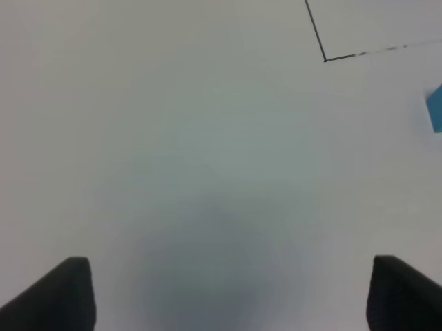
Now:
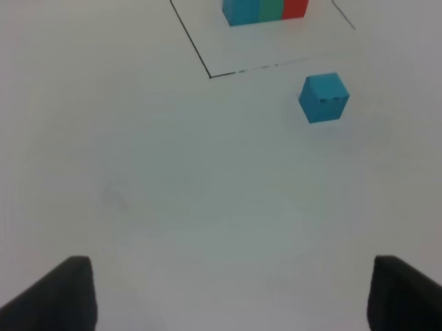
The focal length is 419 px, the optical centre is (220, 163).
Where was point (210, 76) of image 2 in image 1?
[326, 60]
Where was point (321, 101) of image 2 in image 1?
out of view
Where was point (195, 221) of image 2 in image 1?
[297, 242]
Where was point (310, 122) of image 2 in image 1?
[435, 131]
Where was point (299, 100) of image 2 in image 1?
[427, 100]
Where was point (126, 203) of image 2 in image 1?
[230, 213]
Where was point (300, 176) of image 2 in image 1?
[414, 201]
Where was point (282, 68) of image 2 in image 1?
[412, 52]
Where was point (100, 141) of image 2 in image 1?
[204, 138]
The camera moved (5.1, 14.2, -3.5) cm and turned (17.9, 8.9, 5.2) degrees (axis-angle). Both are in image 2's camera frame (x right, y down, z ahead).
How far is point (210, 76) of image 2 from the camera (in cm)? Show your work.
Same point in image 1: (326, 60)
Lens distortion: small
Corrected for the turn = (326, 60) rotated by (-17.9, -8.9, -5.2) degrees = (253, 188)
Parallax in y = 188 - 76 = 112 px
Pixels from centre = 188 - 163 = 25 px
Depth = (focal length · move down - pixels from centre · move ahead) / parallax = (419 · 14.2 - 25 · (-3.5)) / 112 = (5949.8 - (-87.5)) / 112 = 6037.3 / 112 = 53.9 cm
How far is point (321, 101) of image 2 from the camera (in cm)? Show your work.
Same point in image 1: out of view, so can't triangulate
Depth ≈ 47.8 cm
